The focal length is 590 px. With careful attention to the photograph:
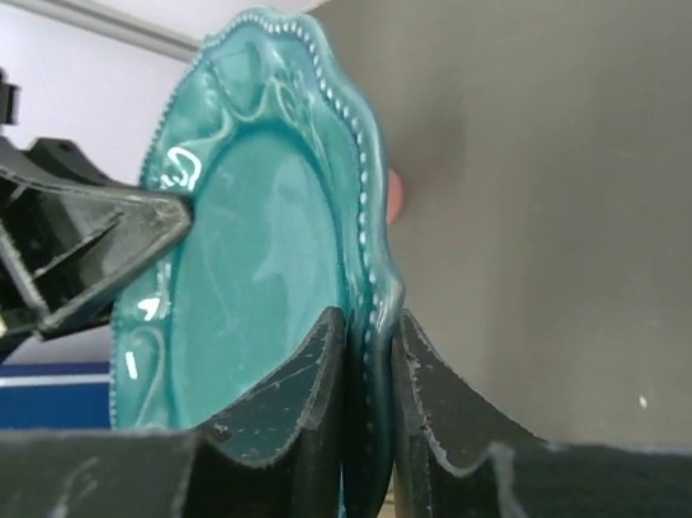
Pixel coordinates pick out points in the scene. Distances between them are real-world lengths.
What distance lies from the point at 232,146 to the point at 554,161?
0.973 ft

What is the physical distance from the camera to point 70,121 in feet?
2.544

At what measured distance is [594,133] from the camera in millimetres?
416

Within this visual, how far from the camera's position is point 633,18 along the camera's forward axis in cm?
40.0

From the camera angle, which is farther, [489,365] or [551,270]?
[489,365]

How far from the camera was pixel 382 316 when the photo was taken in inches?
4.83

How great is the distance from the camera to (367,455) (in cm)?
11.9

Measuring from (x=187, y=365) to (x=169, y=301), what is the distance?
0.032 metres

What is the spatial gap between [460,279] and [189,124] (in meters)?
0.315

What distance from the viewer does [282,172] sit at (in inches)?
7.73

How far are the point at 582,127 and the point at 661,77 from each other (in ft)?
0.205

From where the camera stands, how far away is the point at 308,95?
165mm

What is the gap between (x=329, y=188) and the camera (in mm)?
161

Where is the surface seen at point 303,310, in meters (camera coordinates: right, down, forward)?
(-0.013, 0.016, 0.182)

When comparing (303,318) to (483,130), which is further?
(483,130)

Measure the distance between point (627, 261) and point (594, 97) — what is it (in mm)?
125

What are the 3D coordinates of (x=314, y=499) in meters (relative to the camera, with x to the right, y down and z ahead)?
(-0.003, 0.026, 0.065)

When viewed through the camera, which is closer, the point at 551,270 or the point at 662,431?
the point at 662,431

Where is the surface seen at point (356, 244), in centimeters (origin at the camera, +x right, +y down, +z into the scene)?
(0.2, -0.3, 13.3)

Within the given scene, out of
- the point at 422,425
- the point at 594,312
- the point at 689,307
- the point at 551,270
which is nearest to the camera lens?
the point at 422,425

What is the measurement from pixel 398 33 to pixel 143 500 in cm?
61.7

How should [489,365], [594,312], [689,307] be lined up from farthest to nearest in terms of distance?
1. [489,365]
2. [594,312]
3. [689,307]

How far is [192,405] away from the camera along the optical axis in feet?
0.780
